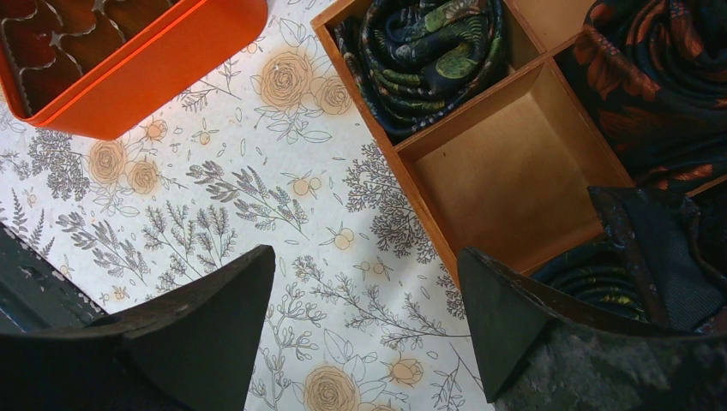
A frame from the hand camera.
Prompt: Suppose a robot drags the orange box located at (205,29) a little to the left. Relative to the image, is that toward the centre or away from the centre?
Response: Away from the centre

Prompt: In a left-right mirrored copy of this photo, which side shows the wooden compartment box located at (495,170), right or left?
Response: Left

